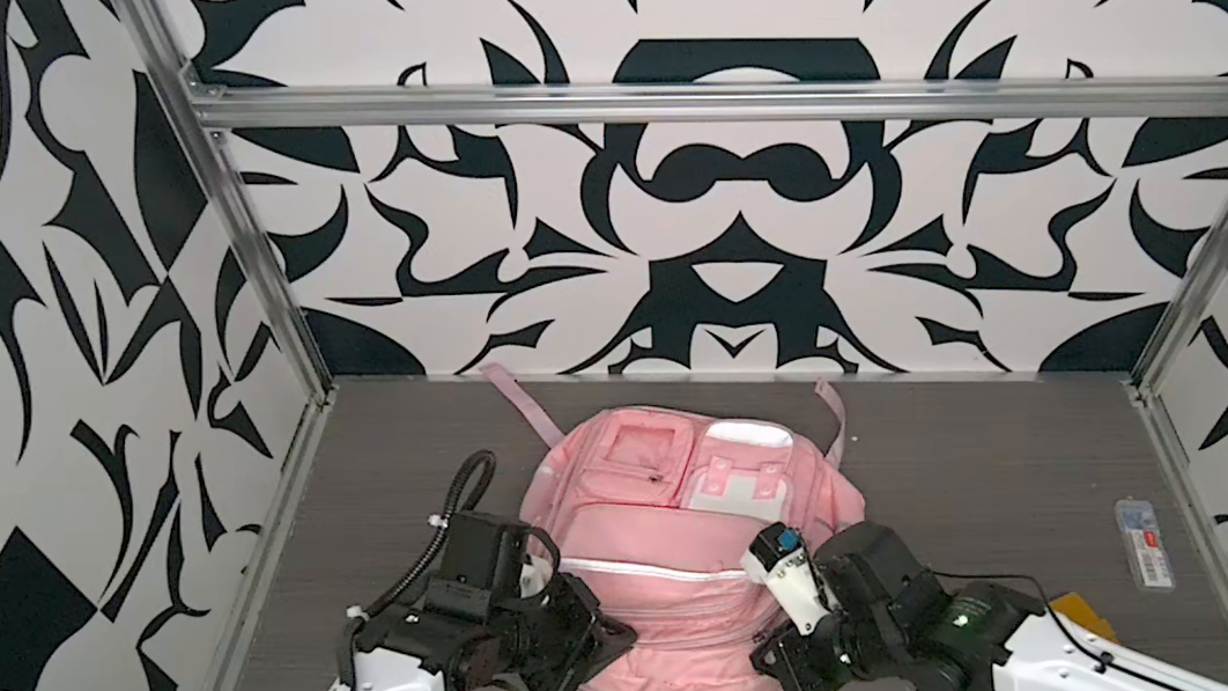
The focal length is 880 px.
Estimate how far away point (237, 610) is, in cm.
106.6
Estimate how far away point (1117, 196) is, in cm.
107.4
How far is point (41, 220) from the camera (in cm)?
76.8
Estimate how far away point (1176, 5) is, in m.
0.902
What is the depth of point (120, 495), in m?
0.871
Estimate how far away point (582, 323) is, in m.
1.220
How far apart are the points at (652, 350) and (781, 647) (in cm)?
64.2
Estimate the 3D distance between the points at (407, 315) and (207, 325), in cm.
24.8
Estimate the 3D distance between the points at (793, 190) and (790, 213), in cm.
3.2
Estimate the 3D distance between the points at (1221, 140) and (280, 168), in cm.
110.1
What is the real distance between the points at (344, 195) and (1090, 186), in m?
0.901
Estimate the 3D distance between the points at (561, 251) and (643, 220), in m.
0.115
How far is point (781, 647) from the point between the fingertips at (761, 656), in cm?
11.2
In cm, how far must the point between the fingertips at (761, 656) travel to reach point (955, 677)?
26.7
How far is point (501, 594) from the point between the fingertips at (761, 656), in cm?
26.8
